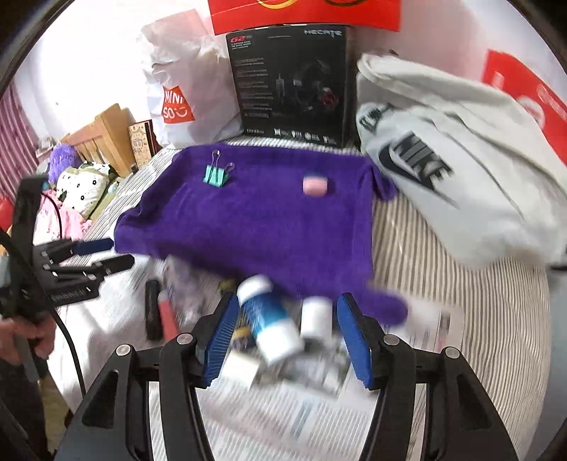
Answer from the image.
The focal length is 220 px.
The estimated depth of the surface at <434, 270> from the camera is 21.9 centimetres.
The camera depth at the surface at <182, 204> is 31.0 centimetres.
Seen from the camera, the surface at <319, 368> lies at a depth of 17.5 centimetres.
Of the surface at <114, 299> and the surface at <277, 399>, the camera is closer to the surface at <277, 399>.
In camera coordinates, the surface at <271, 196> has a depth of 30.0 centimetres.
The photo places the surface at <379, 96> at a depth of 25.3 centimetres.
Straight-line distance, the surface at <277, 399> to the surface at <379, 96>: 39.9 centimetres.
